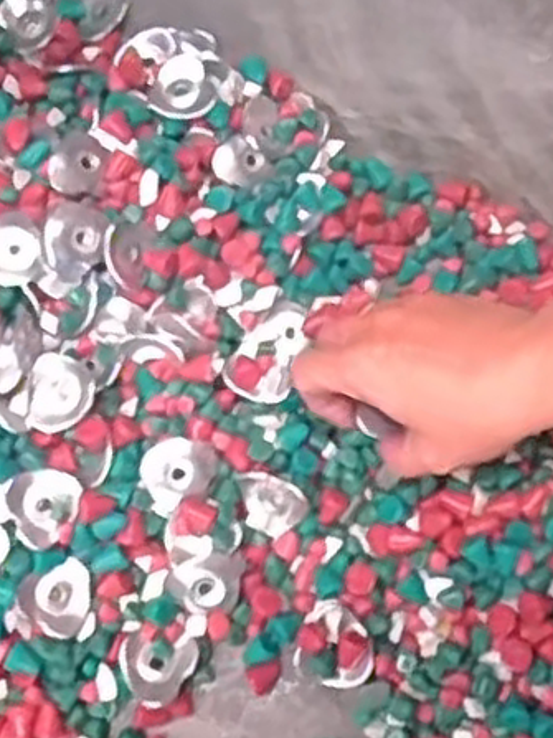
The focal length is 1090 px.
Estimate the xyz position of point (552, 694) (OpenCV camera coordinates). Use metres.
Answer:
(0.126, 0.147, 0.513)

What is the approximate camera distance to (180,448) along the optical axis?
1.751ft

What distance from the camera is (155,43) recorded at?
578 mm

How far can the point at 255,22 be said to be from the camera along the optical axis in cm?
56.7

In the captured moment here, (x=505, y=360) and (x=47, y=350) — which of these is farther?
(x=47, y=350)

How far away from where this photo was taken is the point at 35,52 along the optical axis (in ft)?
1.959

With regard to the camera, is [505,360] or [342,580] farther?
[342,580]

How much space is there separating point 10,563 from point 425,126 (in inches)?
11.64

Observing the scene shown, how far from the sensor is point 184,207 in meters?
0.546

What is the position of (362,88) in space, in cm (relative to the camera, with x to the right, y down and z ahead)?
(4.5, -14.7, 55.9)

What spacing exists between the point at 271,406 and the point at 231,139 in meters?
0.142

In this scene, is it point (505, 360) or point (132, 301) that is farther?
point (132, 301)

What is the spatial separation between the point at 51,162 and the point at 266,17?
0.138 m

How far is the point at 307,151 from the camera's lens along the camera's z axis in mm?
572

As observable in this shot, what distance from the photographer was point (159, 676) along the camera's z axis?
1.744ft

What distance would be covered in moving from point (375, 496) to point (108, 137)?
0.740 feet

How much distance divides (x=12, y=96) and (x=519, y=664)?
0.379 metres

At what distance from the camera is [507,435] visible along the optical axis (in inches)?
17.29

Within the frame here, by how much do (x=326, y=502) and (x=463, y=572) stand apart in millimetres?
72

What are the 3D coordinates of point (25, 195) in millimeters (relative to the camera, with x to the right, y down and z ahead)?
(-127, -87, 544)

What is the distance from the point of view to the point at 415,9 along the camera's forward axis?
0.527 m
